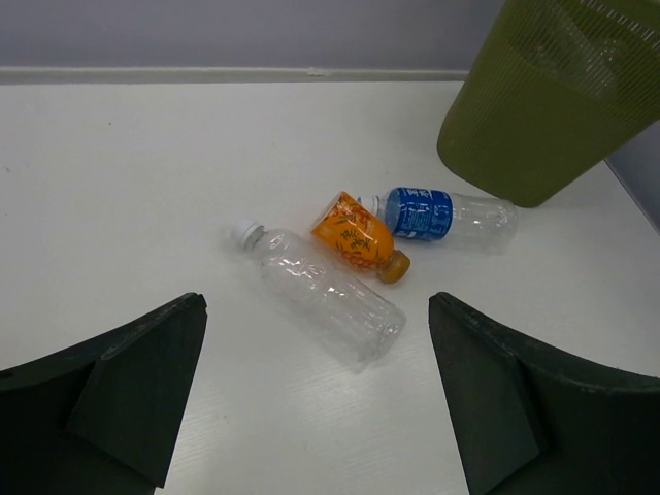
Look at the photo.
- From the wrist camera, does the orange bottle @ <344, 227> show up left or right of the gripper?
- right
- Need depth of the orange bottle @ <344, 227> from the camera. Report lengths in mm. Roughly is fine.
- 447 mm
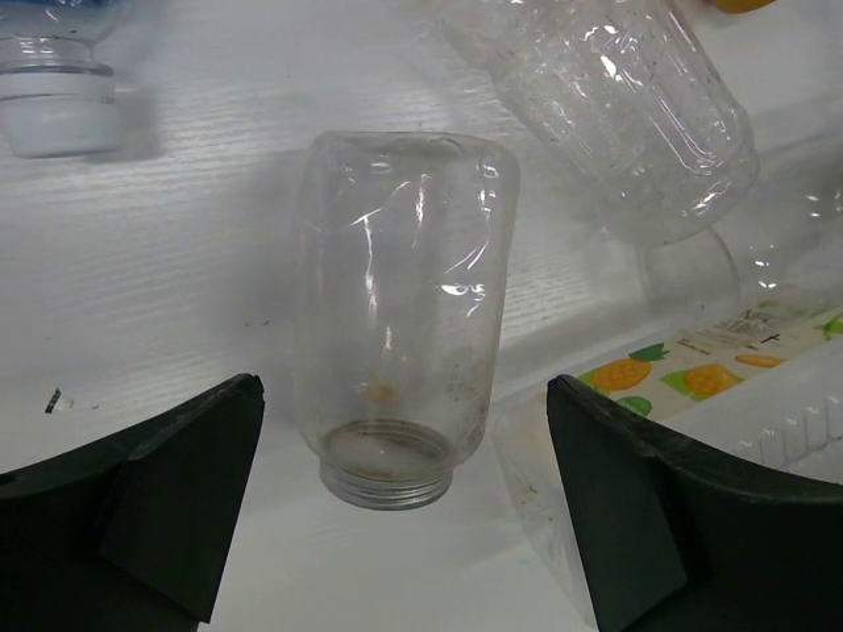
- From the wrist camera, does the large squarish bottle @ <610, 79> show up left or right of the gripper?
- right
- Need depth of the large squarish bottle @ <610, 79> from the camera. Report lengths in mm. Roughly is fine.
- 176 mm
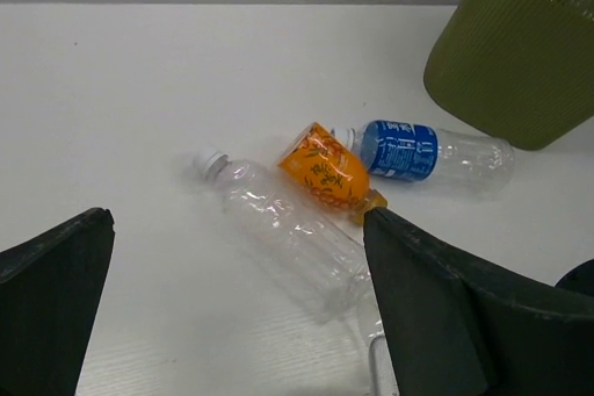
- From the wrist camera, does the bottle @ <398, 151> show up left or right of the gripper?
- right
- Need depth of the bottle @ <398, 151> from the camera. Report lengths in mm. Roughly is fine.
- 496 mm
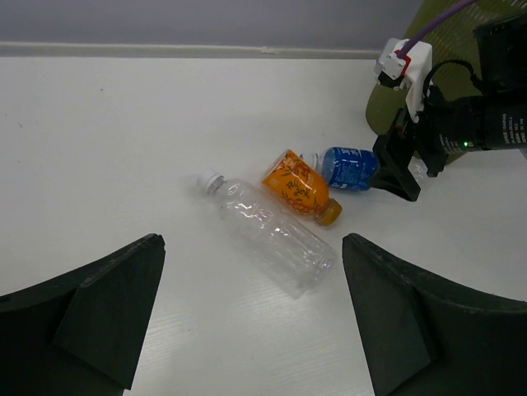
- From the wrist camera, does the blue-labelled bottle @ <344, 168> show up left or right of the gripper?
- right
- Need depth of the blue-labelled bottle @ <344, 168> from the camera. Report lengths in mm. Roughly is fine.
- 480 mm
